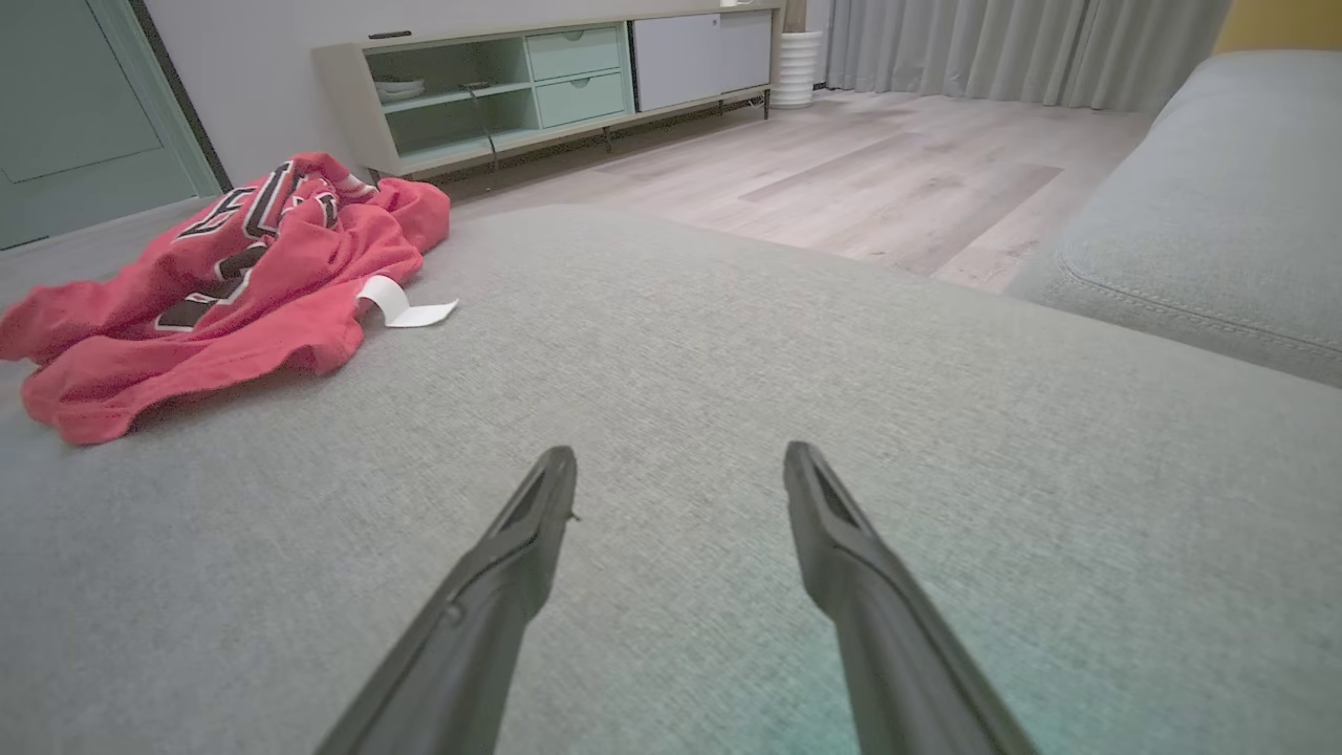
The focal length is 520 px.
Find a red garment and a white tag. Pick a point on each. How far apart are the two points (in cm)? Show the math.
Red garment: at (231, 305), depth ≈ 26.4 cm
White tag: at (403, 316), depth ≈ 28.4 cm
Offset in the image plane ≈ 8.2 cm
Depth offset = 28.4 − 26.4 = 2.0 cm
Total distance = √(offset in the image plane² + depth offset²) = √(8.2² + 2.0²) = 8.4 cm
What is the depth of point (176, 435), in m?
0.224
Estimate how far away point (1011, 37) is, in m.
2.647
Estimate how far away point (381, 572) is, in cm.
15.0
